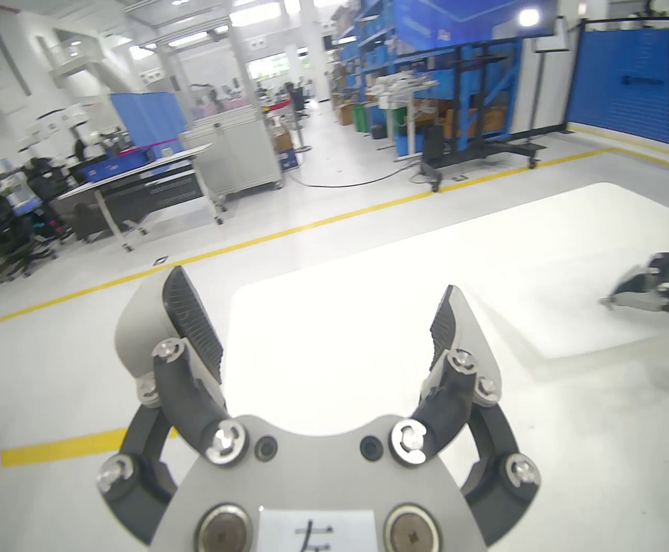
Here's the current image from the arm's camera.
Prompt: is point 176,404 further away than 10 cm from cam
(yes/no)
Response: no

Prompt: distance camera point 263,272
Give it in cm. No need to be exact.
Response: About 178 cm from the camera.

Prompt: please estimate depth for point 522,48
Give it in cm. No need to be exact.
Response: It's 196 cm away.

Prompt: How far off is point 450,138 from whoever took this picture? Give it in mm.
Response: I'd estimate 2407 mm.

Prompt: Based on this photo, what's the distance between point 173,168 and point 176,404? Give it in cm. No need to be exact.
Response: They're about 302 cm apart.

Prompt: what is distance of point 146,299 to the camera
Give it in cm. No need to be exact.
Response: It's 9 cm away.

